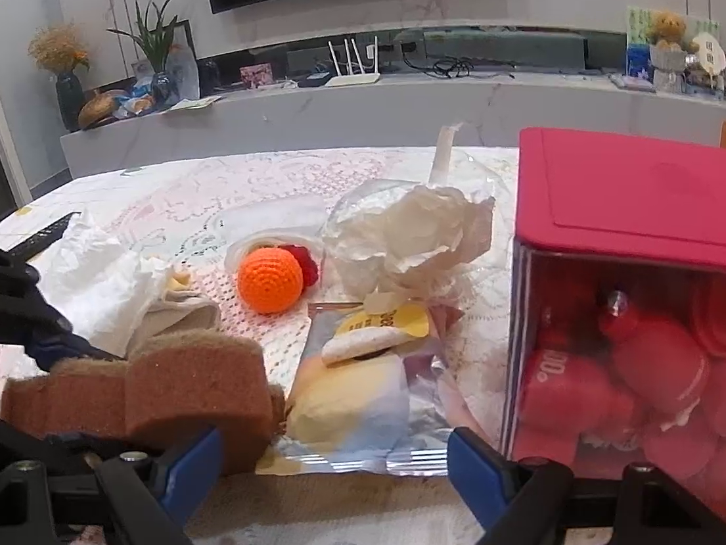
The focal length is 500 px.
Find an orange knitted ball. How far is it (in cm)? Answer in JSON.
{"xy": [269, 273], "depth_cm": 29.4}
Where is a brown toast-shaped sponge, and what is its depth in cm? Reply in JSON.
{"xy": [196, 380], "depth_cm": 16.5}
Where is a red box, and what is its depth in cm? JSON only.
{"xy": [684, 300], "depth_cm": 11.6}
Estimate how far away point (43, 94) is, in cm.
212.9
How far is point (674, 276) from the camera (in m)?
0.114
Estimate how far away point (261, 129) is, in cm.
181.0
